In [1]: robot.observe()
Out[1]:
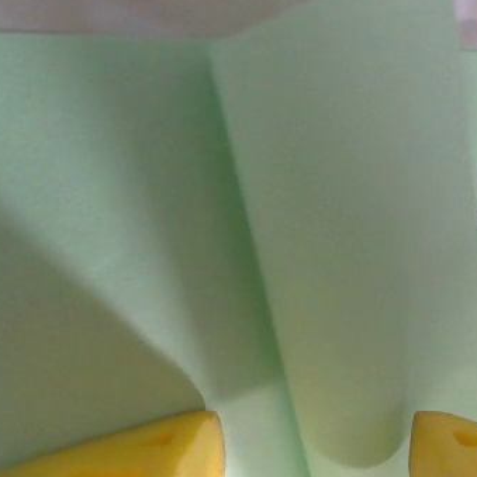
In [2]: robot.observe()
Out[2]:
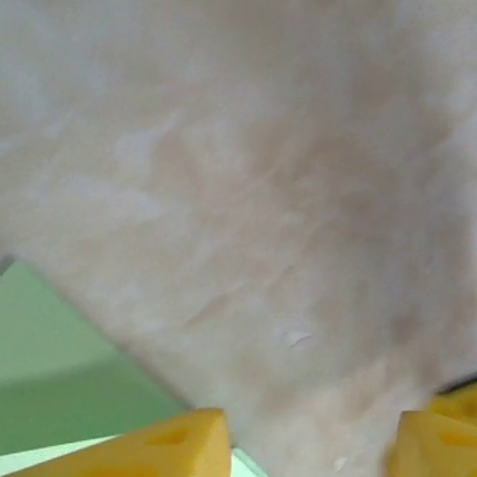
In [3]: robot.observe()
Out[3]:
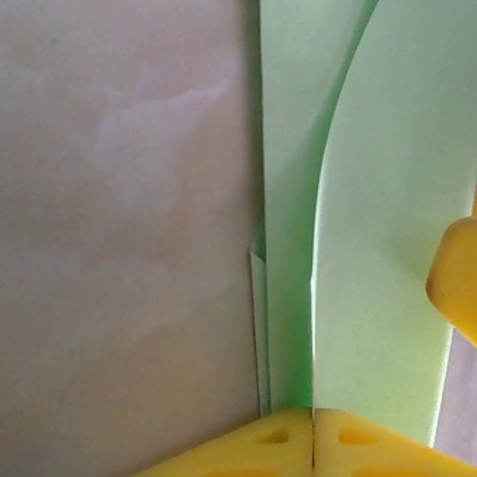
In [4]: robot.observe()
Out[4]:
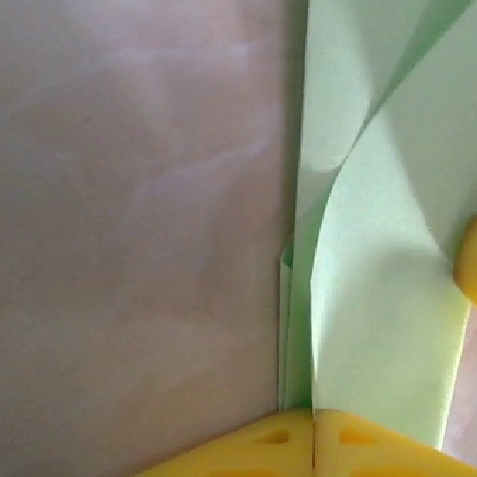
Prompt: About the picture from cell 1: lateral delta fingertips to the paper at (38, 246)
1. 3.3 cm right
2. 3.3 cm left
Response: 2

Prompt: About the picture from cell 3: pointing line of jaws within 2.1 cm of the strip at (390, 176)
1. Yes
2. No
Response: 2

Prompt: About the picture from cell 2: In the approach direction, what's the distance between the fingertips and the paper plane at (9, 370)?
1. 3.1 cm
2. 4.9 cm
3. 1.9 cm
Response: 2

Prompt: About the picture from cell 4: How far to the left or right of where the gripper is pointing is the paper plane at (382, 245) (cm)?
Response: 1.2 cm right

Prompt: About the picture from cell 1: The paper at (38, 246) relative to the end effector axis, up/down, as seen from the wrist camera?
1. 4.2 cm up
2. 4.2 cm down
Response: 1

